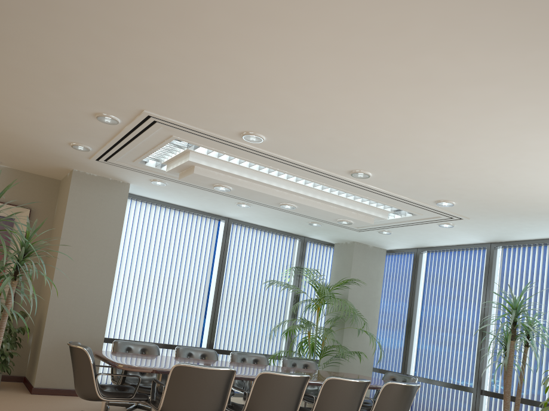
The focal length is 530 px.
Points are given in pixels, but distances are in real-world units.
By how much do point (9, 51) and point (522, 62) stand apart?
3.52 meters

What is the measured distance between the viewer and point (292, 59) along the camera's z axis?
3.58m

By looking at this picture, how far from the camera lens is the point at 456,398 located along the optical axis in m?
8.15

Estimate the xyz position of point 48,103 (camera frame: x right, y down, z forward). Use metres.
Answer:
(-2.07, -0.93, 4.97)

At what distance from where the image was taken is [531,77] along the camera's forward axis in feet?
11.2

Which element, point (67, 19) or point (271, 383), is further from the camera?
point (271, 383)

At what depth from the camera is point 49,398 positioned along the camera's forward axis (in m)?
6.44

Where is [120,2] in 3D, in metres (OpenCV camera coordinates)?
(-0.89, -1.17, 3.22)

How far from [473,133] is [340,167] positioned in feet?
5.22

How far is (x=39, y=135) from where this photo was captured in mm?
5955

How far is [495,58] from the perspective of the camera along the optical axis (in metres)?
3.25

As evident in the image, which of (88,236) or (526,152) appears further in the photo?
(88,236)

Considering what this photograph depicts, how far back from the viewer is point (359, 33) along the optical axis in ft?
10.5

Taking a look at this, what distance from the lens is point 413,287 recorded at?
30.6 ft

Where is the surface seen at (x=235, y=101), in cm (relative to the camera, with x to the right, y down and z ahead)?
(-32, -82, 436)

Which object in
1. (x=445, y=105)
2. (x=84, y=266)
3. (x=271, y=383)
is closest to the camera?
(x=445, y=105)

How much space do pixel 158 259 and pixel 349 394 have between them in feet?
13.7

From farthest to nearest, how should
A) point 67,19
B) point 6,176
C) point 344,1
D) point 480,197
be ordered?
point 6,176
point 480,197
point 67,19
point 344,1

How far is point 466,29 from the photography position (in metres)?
3.01

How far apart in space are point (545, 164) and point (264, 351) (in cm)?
605

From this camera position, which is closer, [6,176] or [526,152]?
[526,152]

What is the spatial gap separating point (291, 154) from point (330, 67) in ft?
6.17

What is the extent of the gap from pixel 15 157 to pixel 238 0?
5194 mm
